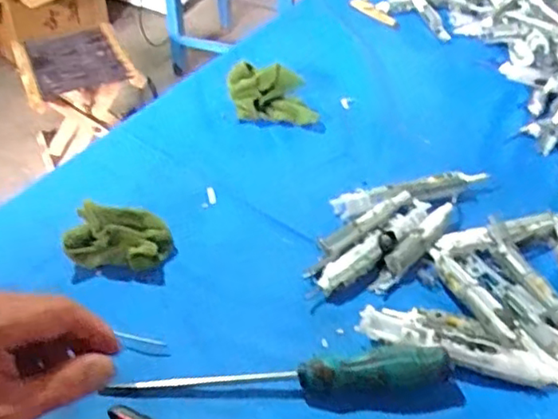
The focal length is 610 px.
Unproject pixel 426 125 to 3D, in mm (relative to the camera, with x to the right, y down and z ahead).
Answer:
(174, -98, 712)

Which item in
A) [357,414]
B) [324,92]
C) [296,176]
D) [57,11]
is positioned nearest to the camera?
[357,414]

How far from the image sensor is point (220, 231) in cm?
57.4

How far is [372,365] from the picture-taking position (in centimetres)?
44.4

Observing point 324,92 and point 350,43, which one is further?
point 350,43

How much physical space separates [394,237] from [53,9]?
2.033m

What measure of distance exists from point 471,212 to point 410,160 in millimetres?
102

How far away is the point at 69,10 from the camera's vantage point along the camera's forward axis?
2274 millimetres

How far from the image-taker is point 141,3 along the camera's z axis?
7.818 feet

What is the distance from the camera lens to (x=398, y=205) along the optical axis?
575 millimetres

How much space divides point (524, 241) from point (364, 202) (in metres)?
0.152

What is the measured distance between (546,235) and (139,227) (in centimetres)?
37.3

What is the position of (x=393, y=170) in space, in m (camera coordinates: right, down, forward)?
(0.123, -0.042, 0.657)

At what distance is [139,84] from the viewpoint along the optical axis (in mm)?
1491

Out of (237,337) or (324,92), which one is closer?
(237,337)

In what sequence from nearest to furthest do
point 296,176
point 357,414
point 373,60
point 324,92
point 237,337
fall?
1. point 357,414
2. point 237,337
3. point 296,176
4. point 324,92
5. point 373,60

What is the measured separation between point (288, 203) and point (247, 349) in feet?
0.532

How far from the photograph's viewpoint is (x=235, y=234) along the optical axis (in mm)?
569

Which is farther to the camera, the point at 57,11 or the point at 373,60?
the point at 57,11

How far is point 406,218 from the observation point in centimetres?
56.5

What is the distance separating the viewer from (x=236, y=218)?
58.4cm

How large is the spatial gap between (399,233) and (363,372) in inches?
5.97

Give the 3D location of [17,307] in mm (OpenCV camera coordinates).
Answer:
(-149, 56, 354)
